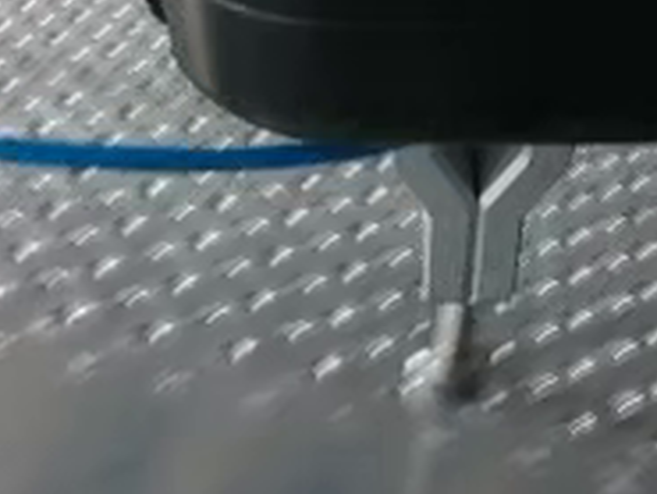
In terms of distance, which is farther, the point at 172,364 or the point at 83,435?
the point at 172,364

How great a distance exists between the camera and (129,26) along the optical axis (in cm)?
39.3

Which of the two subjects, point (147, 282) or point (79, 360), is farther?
point (147, 282)

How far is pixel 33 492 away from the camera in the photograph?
8.29 inches

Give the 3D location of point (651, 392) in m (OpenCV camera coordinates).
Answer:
(0.077, 0.035, 0.255)

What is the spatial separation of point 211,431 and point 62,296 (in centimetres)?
5.7

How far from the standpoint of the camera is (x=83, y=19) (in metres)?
0.39

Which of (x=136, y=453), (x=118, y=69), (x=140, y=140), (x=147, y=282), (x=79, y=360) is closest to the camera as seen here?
(x=136, y=453)

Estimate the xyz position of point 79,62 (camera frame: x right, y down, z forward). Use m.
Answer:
(-0.083, -0.062, 0.363)

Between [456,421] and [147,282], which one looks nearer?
[456,421]

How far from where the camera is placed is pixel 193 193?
1.000 feet

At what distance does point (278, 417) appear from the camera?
0.769 feet

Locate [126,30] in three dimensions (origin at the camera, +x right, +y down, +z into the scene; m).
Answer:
(-0.073, -0.078, 0.391)

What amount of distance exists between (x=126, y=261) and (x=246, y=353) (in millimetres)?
45

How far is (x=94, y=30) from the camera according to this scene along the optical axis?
387 mm

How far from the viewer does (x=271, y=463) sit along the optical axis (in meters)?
0.22

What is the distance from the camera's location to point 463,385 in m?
0.25

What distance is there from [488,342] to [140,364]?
0.275ft

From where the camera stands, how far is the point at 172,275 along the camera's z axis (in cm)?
27.3

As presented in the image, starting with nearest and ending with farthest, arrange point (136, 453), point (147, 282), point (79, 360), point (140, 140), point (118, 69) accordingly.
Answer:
point (136, 453) < point (79, 360) < point (147, 282) < point (140, 140) < point (118, 69)

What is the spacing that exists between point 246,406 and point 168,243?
64mm

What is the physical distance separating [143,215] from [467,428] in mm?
109

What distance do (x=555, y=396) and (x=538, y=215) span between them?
0.266 ft
